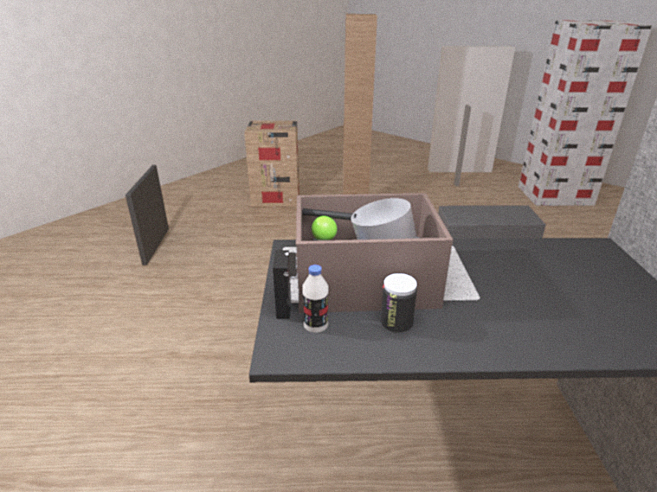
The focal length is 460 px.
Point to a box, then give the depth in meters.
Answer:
(282, 284), 1.193 meters

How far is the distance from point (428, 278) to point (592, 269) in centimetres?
61.8

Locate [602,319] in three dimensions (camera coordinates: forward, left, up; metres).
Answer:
(1.248, -0.747, -0.201)

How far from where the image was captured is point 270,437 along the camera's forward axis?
1.80 metres

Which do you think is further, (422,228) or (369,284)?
(422,228)

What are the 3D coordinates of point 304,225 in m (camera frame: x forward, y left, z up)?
(1.461, 0.076, 0.065)

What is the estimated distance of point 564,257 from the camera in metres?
1.53

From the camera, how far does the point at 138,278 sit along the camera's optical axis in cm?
275.4

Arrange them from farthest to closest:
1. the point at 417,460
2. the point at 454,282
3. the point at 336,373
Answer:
the point at 417,460, the point at 454,282, the point at 336,373

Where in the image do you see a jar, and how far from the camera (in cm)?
(398, 303), 114.9 cm

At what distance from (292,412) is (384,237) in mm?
1012

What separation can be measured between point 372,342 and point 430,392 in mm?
970

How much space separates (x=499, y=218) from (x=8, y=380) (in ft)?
8.15

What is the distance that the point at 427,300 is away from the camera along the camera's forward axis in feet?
4.18

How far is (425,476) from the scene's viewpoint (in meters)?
1.65

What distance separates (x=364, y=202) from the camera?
4.700ft

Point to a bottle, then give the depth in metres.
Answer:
(315, 301), 1.155 metres

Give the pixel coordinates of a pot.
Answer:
(375, 217)

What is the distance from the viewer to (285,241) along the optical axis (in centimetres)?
162.1

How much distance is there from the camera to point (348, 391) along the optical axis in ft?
6.56

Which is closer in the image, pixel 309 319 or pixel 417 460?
pixel 309 319
